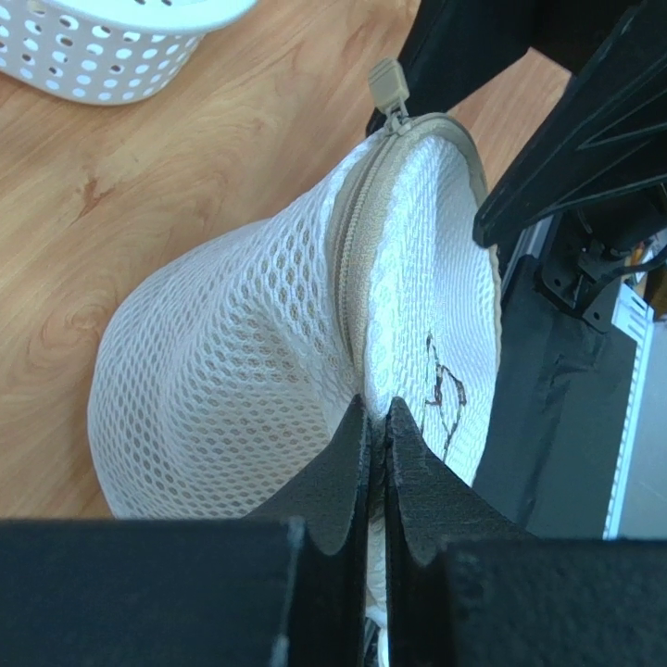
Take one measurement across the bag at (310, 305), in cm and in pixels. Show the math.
Actual size ≈ 15.0 cm
Opposite edges: (104, 335), (497, 278)
Size in pixels = sqrt((497 - 104)^2 + (335 - 278)^2) = 397 px
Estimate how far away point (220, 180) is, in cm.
32.9
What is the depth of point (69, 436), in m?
0.246
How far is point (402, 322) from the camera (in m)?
0.152
